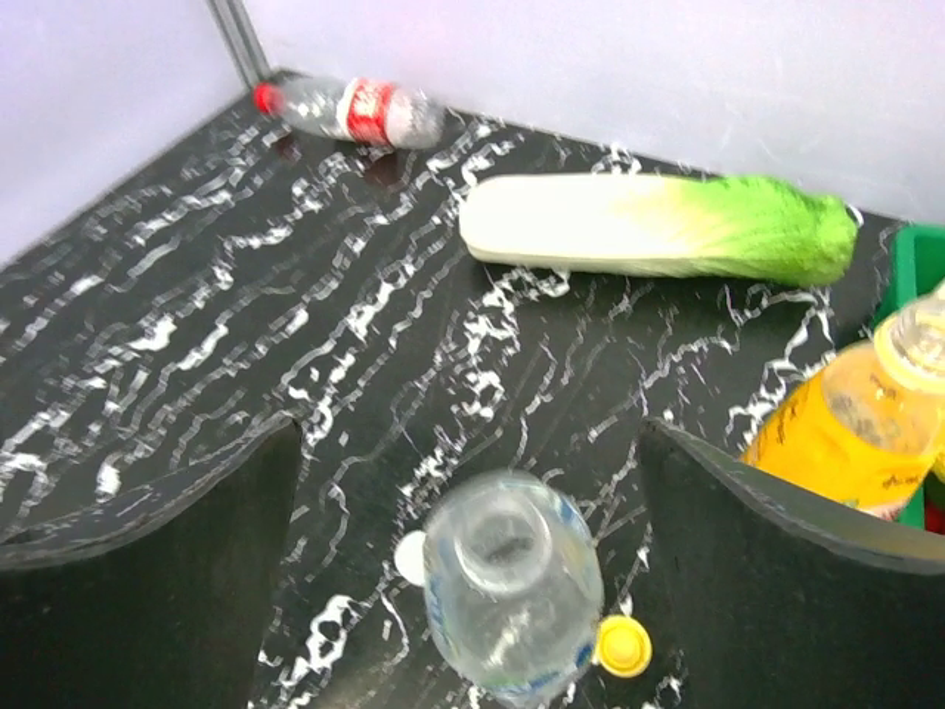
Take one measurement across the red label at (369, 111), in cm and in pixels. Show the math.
Physical span ≈ 6.3 cm
Endpoints: (366, 143), (373, 81)
Span in the image = √((373 - 366)² + (143 - 81)²) = 62 px
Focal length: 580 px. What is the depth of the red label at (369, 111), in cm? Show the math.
Distance from the camera = focal length × physical span / span in the image = 580 × 6.3 / 62 = 58.9 cm
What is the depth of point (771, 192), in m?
0.434
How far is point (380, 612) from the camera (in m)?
0.355
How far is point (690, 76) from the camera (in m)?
0.515
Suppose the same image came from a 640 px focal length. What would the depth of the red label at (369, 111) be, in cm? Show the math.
Distance from the camera = focal length × physical span / span in the image = 640 × 6.3 / 62 = 65.0 cm
